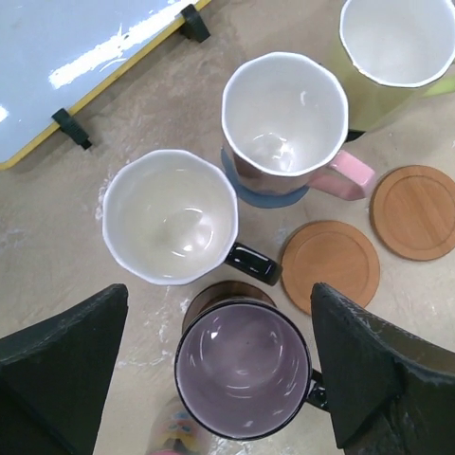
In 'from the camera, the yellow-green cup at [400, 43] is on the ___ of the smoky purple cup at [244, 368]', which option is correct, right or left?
right
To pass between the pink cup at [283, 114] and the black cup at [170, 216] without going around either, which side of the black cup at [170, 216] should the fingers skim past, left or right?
right
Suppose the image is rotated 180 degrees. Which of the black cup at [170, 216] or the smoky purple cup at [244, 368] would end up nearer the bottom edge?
the black cup
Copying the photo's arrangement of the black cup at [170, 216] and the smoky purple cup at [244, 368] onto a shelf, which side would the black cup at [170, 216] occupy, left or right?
left
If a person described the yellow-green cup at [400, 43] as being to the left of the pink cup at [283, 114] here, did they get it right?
no
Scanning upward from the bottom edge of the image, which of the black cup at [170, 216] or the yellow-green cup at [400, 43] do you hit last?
the yellow-green cup
